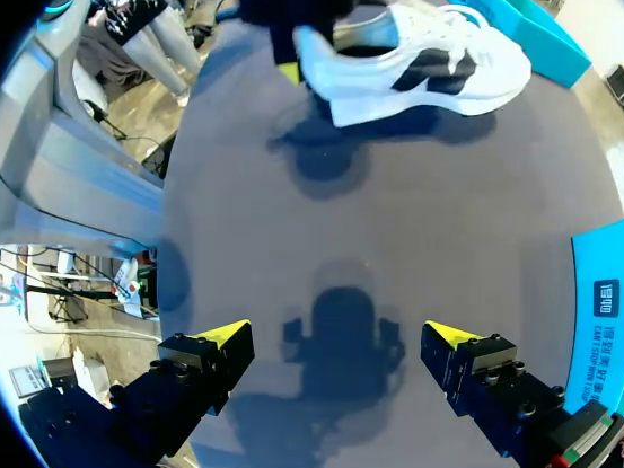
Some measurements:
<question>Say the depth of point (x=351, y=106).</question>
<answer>22.0 cm</answer>
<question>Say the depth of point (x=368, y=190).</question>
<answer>26.9 cm</answer>
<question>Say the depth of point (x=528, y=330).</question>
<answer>19.8 cm</answer>
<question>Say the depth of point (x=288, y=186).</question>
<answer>28.4 cm</answer>
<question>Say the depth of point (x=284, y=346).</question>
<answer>24.8 cm</answer>
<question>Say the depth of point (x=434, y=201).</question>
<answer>25.4 cm</answer>
